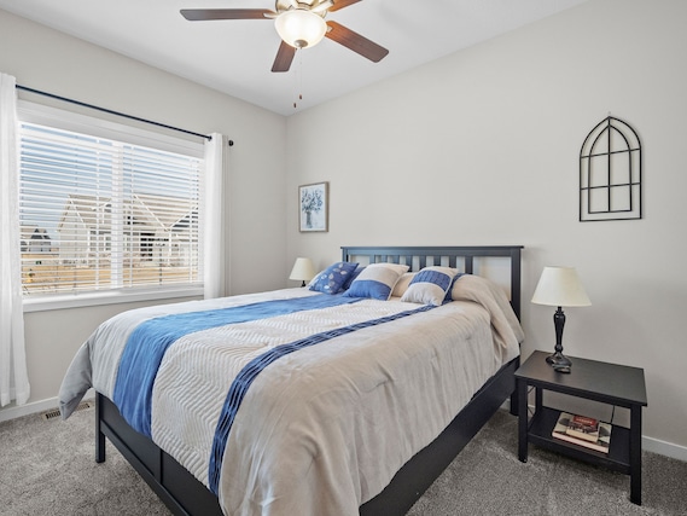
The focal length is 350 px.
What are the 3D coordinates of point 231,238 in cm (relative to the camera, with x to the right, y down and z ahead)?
(-120, -21, 375)

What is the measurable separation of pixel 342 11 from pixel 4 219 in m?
2.71

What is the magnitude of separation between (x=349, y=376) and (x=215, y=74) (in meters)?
3.25

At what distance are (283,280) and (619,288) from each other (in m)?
3.29

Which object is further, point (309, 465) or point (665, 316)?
point (665, 316)

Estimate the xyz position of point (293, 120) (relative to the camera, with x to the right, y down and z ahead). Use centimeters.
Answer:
(-61, -168, 429)

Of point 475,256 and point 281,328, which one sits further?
point 475,256

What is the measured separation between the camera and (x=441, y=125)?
3.04 m

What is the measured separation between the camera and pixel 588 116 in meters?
2.34

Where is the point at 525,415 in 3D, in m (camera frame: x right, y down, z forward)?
(1.03, 0.88, 1.99)

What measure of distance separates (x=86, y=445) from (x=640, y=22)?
4276mm

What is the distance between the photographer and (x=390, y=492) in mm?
1325

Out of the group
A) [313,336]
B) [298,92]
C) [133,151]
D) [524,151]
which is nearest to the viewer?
[313,336]

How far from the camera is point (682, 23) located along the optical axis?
2.05m

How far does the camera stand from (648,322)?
84.7 inches

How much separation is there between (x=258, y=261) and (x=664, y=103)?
362 cm

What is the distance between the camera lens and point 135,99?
3.08m

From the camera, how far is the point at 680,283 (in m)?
2.05

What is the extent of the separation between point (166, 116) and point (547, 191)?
332 centimetres

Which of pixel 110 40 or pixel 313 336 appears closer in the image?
pixel 313 336

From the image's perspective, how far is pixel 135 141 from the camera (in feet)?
10.2

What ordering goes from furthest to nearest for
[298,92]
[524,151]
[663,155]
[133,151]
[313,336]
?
[298,92]
[133,151]
[524,151]
[663,155]
[313,336]

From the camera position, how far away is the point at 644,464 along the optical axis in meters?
2.01
